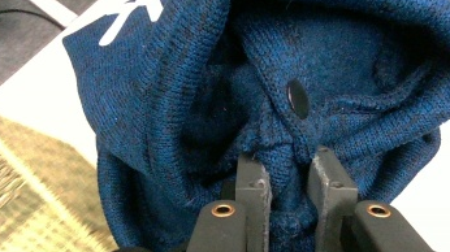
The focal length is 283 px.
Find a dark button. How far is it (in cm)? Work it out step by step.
Location: (298, 98)
Endpoints: (292, 81), (304, 118)
Span in pixels = √((304 − 292)² + (118 − 81)²) = 39 px
Real span ≈ 1.2 cm
Distance from the camera = focal length × real span / span in pixels = 283 × 1.2 / 39 = 8.7 cm
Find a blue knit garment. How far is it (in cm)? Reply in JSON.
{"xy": [346, 70], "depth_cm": 9.7}
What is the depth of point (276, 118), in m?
0.09
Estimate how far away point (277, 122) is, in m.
0.09
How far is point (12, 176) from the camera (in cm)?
27.4
